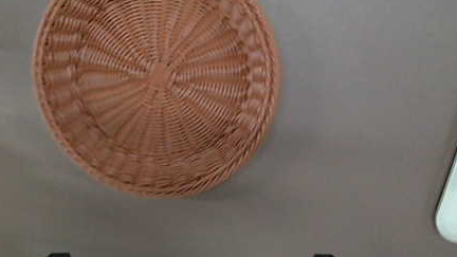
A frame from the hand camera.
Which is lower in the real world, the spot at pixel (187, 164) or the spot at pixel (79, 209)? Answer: the spot at pixel (79, 209)
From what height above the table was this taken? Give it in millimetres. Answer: 532mm
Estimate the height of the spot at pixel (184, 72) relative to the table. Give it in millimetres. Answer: 15mm
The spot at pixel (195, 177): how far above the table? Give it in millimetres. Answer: 46mm
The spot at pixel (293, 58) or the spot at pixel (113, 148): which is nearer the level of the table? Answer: the spot at pixel (293, 58)
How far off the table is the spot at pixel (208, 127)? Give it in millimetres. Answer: 15mm
